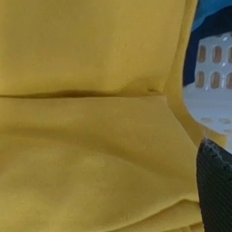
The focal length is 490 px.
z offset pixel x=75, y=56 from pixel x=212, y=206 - 7.3 cm
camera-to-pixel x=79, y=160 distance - 19.8 cm
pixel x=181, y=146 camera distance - 20.2 cm
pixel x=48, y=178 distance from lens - 19.8 cm
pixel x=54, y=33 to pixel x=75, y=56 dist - 1.3 cm
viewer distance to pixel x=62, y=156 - 19.9 cm
